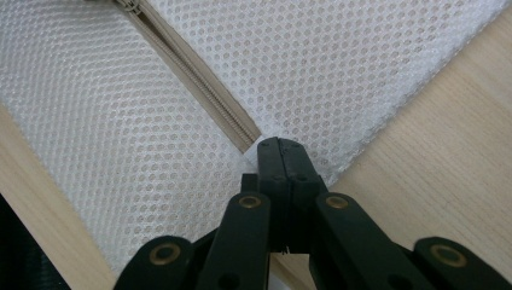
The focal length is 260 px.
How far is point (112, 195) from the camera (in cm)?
11.8
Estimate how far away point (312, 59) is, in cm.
11.3
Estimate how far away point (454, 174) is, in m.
0.103
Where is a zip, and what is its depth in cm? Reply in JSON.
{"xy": [199, 82], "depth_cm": 11.9}
